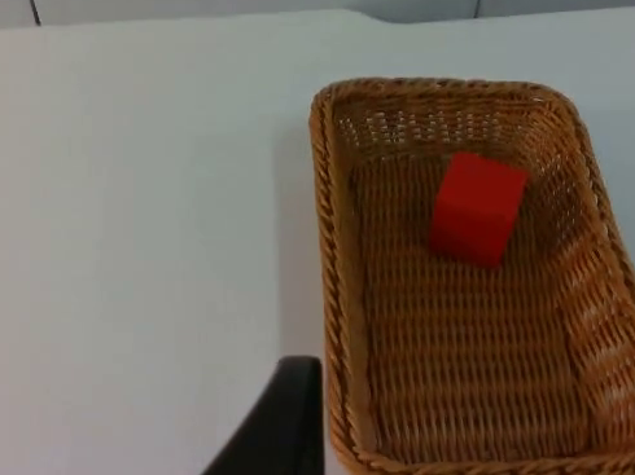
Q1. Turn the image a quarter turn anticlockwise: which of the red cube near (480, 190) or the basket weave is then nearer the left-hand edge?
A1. the red cube

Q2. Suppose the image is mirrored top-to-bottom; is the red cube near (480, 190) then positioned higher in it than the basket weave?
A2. no

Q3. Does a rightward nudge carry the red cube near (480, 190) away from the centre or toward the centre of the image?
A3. away from the centre

